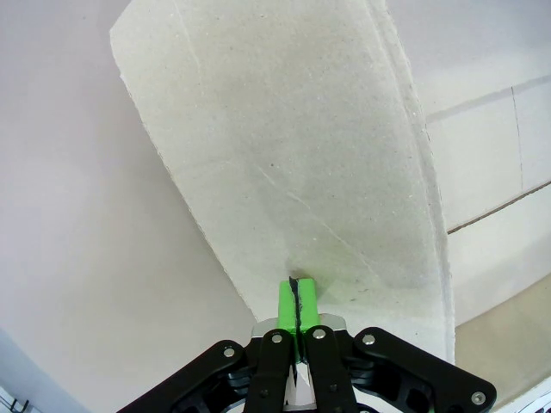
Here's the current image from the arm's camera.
<question>Is the point at (151, 32) nearer to the camera than the point at (182, 255), or the other way round?</question>
<answer>the point at (151, 32)</answer>
<question>In this picture, how far from the camera is the point at (447, 118)? Give it in metres.</question>
<answer>approximately 0.180 m</answer>
<question>At what distance from the camera does the point at (390, 118) appear? Give it in metres.</question>
<answer>approximately 0.095 m</answer>
<question>Which sits further from the lens, the point at (95, 15) or the point at (393, 352)?</question>
<answer>the point at (95, 15)</answer>
<question>what is distance of the point at (83, 379) to the camera
Give it in metres.</question>
<answer>approximately 0.310 m</answer>
<question>How much is the distance from the point at (151, 32) to the point at (393, 352)? Give it in metres.</question>
<answer>approximately 0.151 m</answer>
